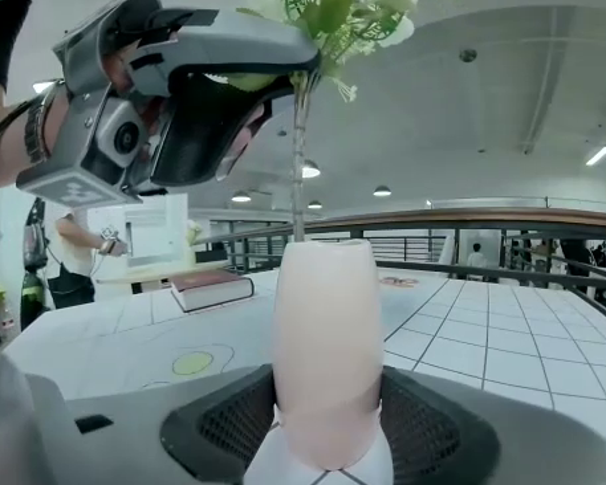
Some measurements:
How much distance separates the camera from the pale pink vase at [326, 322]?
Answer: about 7.6 cm
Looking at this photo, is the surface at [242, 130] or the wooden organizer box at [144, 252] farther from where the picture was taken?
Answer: This photo doesn't show any wooden organizer box.
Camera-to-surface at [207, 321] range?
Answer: about 30.6 cm
